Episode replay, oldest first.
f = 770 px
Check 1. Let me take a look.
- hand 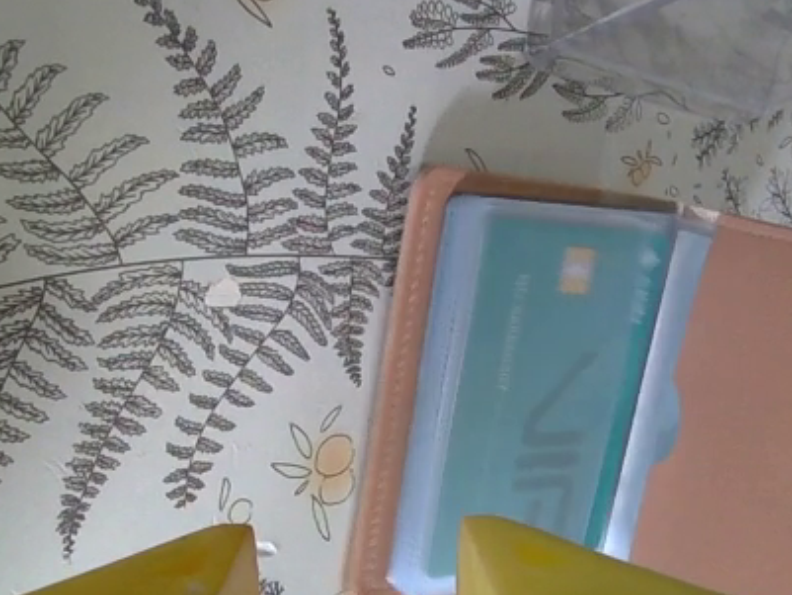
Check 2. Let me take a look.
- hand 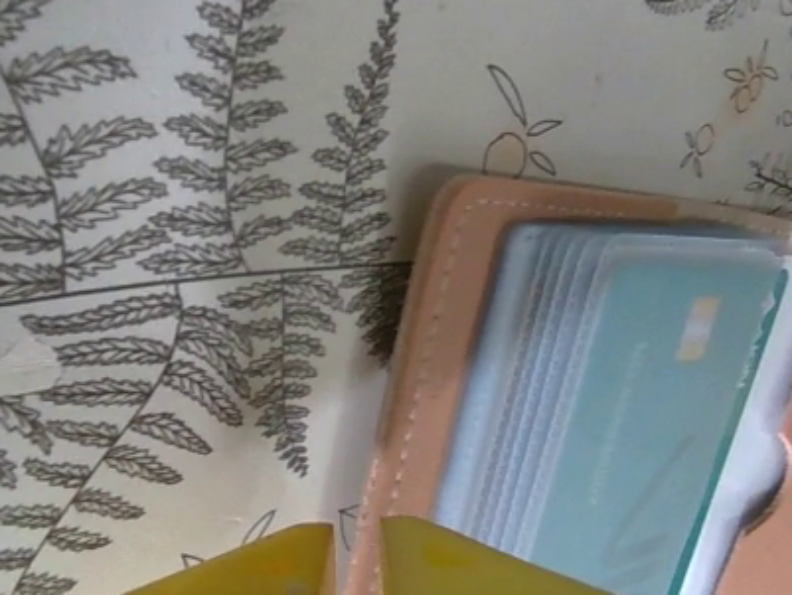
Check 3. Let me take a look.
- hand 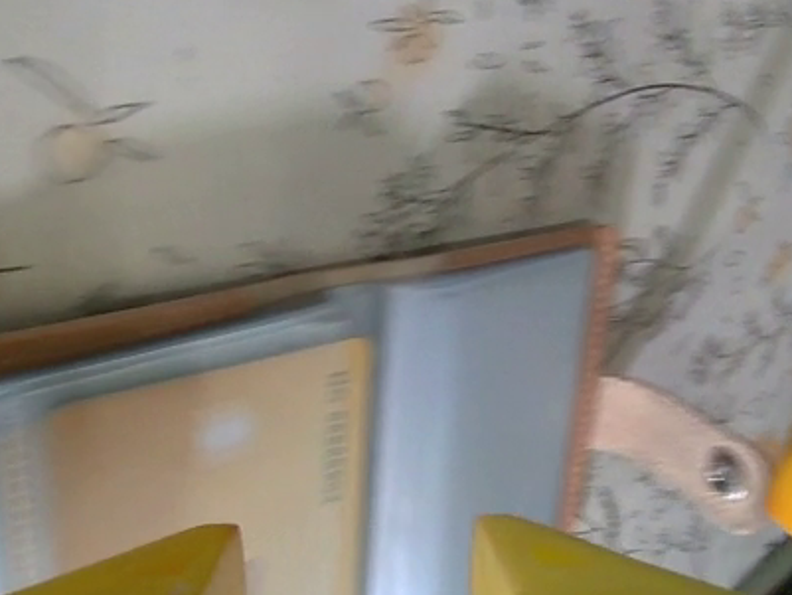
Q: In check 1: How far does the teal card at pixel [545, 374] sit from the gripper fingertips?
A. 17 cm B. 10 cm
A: B
